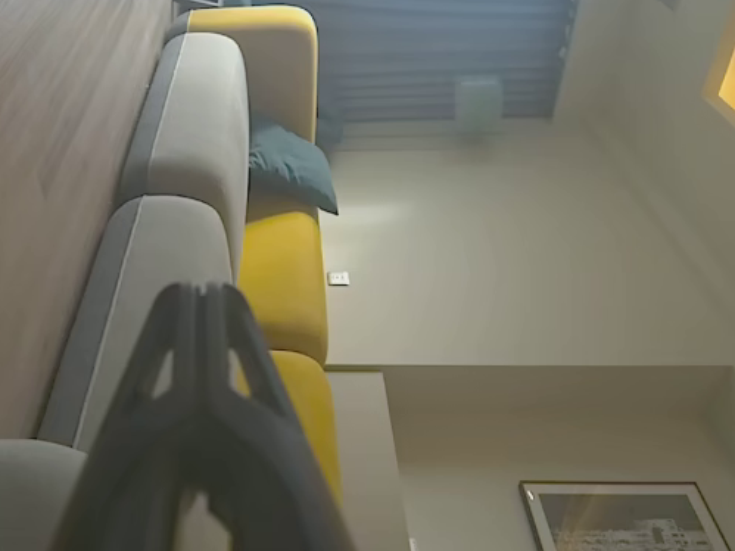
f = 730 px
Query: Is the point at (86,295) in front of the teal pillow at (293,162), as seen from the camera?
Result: yes
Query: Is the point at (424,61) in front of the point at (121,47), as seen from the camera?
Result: no
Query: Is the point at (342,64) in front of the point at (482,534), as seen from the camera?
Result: no
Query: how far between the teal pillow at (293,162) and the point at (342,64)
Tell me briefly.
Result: My estimate is 1.27 meters.
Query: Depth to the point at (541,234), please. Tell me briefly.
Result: Close to 3.51 meters.
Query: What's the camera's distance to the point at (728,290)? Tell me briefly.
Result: Around 3.33 meters.
